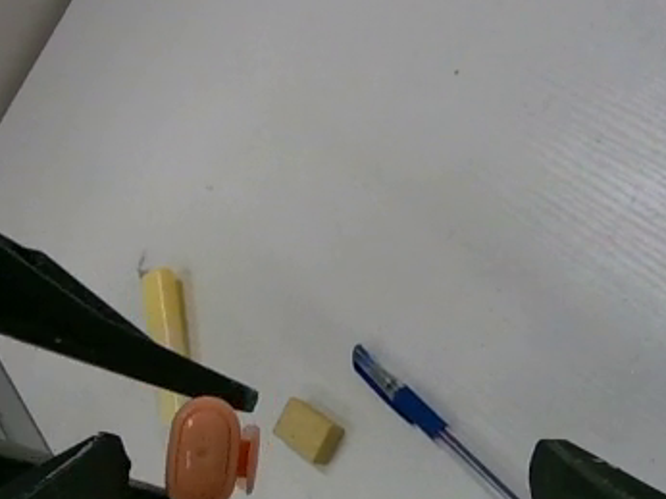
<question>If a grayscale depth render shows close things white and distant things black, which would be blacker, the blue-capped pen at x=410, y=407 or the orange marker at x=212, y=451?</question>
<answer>the blue-capped pen</answer>
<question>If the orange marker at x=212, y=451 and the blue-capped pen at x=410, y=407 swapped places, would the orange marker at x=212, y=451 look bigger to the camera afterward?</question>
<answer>no</answer>
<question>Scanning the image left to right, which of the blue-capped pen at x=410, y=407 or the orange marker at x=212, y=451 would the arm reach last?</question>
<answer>the blue-capped pen</answer>
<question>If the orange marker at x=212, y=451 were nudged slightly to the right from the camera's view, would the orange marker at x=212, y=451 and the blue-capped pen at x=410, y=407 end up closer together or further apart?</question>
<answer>closer together</answer>
